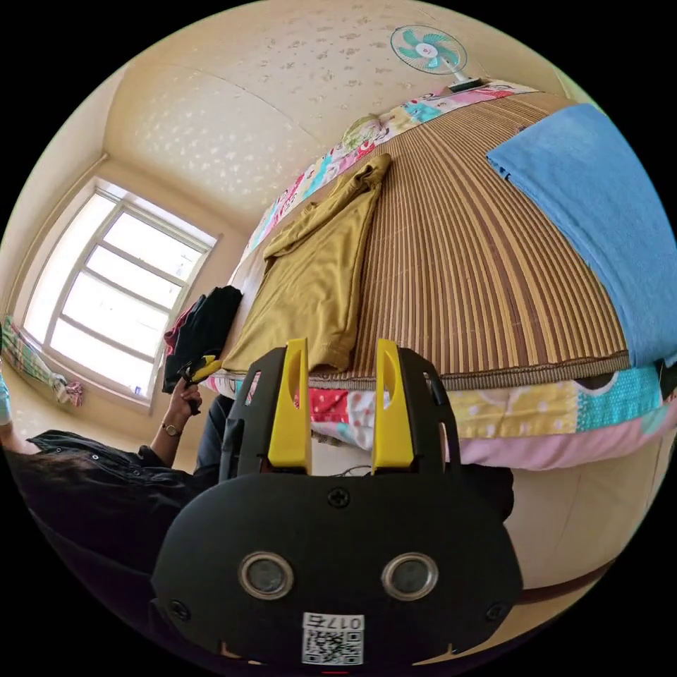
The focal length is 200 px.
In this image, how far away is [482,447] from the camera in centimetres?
14.8

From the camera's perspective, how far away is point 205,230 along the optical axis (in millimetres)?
1887

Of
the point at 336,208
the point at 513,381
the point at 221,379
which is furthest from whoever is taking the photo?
the point at 221,379

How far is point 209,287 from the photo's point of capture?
77.30 inches

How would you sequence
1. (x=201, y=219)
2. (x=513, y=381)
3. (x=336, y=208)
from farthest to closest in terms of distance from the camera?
(x=201, y=219) > (x=336, y=208) > (x=513, y=381)

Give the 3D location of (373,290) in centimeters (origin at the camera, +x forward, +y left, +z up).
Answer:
(30.8, -5.5, 8.6)

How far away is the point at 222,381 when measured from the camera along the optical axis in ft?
2.202

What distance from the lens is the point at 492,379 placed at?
0.153 meters

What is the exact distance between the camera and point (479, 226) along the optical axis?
201 mm

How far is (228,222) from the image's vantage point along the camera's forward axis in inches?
80.73

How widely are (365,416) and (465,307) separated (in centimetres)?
18.2

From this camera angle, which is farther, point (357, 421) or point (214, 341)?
point (214, 341)

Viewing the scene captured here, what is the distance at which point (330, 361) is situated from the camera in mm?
281

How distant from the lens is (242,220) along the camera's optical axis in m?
2.030

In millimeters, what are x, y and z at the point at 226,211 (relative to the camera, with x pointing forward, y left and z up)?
(1890, 1409, 1653)

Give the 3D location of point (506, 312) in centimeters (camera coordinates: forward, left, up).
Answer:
(15.7, -17.0, 3.2)

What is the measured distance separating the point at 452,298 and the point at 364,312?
0.136 metres

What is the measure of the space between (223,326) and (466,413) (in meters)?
1.023

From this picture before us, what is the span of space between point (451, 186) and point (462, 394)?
35.3 centimetres

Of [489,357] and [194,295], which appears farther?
[194,295]

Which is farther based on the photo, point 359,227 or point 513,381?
point 359,227

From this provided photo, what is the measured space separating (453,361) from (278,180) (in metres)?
2.214

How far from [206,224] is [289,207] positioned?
167.4cm
